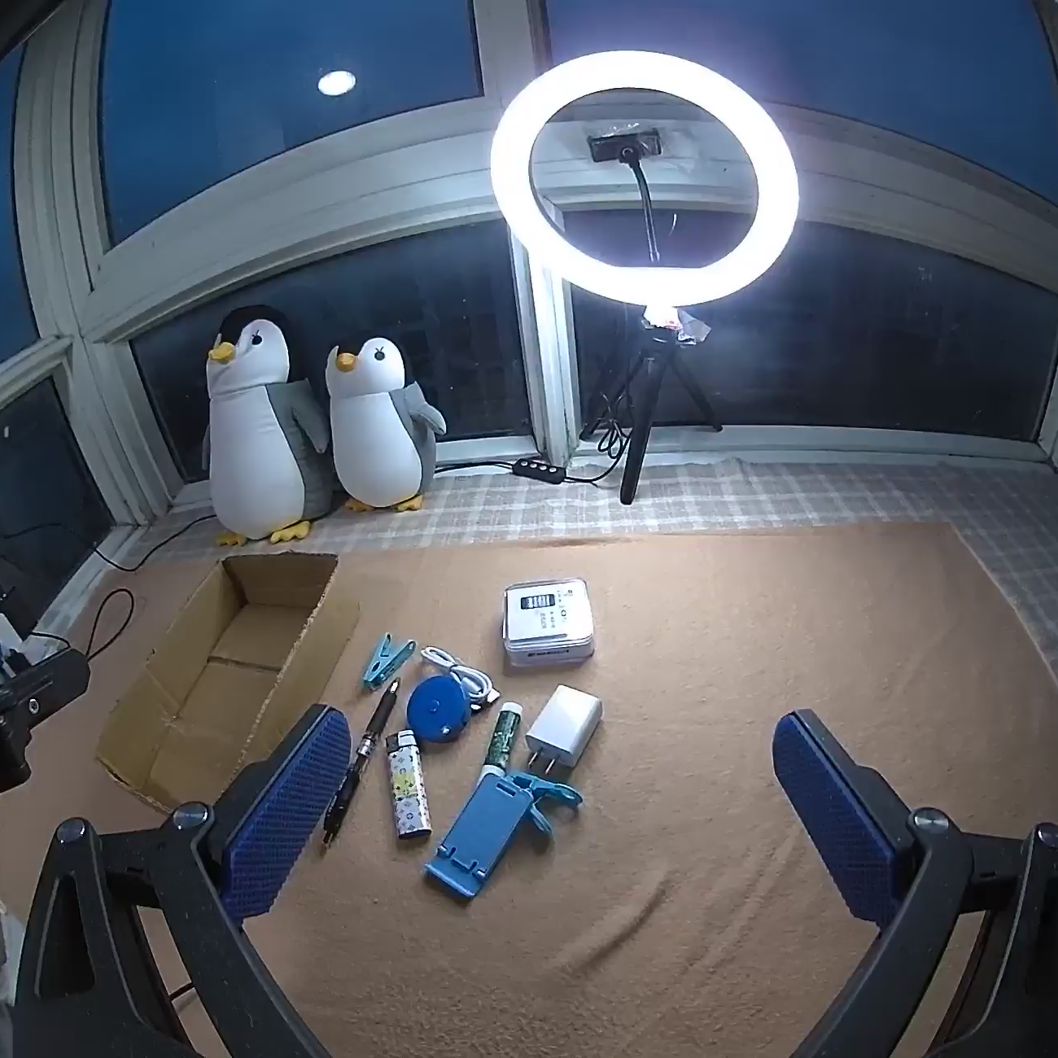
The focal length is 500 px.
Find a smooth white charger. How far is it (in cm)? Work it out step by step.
Location: (567, 721)
Endpoints: (537, 717), (586, 743)
Size in pixels = sqrt((586 - 537)^2 + (743 - 717)^2) = 55 px
Actual size: about 3.7 cm
Depth = focal length * actual size / size in pixels = 500 * 3.7 / 55 = 33.6 cm
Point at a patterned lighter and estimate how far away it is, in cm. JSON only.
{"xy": [404, 758], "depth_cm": 32.3}
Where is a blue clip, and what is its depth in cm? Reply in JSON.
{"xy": [464, 861], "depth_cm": 26.7}
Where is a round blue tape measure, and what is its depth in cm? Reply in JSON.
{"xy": [436, 706], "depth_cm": 34.5}
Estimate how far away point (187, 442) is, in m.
0.668
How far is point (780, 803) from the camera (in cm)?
28.0
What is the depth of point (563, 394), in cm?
58.1
